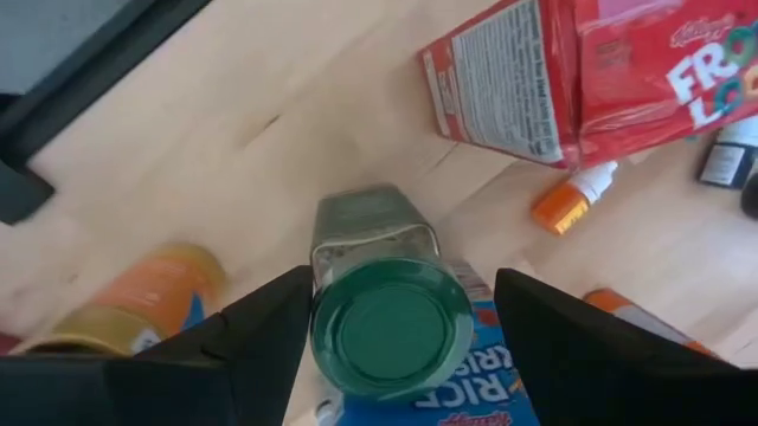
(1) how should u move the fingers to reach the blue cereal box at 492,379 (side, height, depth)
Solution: Right 2.7cm; down 3.9cm; forward 0.3cm.
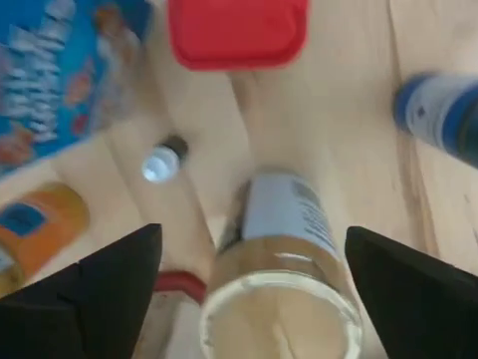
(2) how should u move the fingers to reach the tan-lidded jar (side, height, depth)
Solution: Right 0.7cm; down 0.9cm; back 0.6cm.
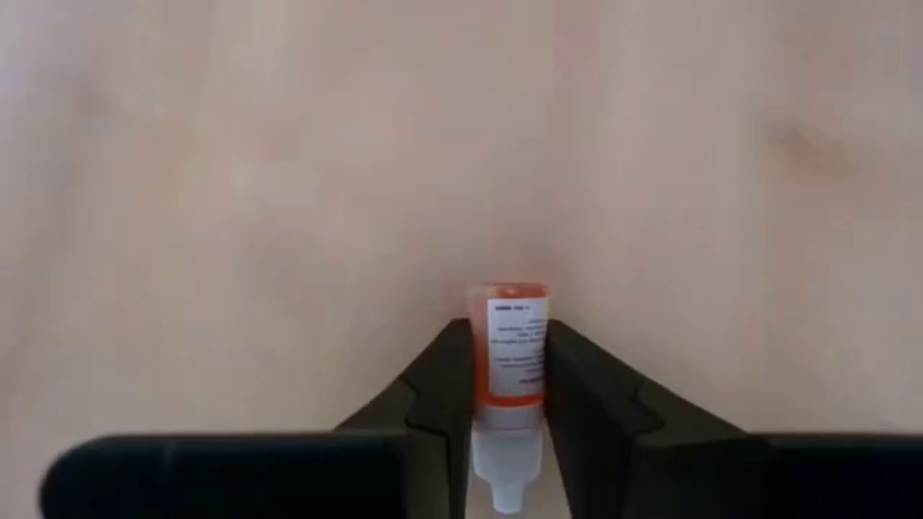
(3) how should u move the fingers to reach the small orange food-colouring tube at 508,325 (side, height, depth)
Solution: Left 0.2cm; up 1.2cm; back 1.4cm.
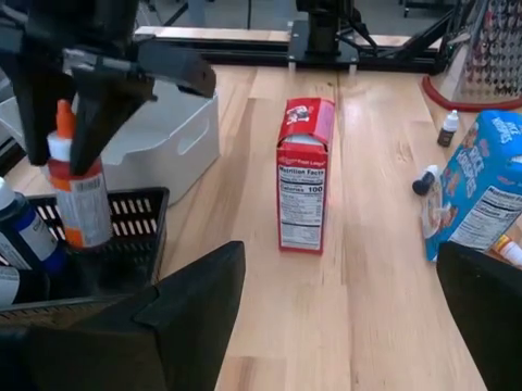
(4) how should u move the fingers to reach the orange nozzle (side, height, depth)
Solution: Left 18.3cm; up 2.3cm; forward 15.0cm.
